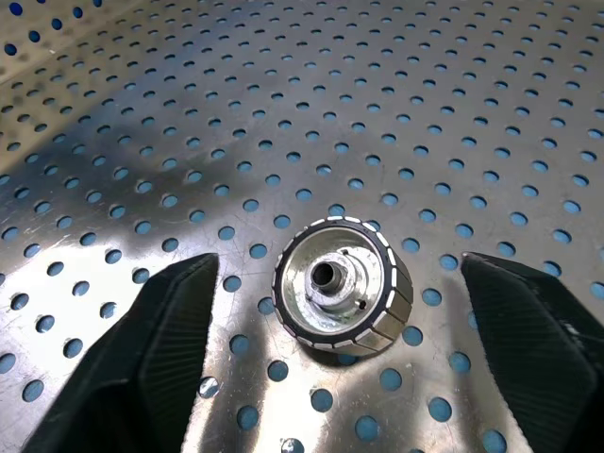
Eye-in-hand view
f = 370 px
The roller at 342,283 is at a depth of 0.10 meters.
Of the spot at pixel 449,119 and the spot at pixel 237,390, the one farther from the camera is the spot at pixel 449,119.
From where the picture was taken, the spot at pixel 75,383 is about 0.06 meters away.
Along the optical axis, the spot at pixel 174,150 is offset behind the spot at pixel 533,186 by 0.03 meters.
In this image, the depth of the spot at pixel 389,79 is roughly 0.19 meters.
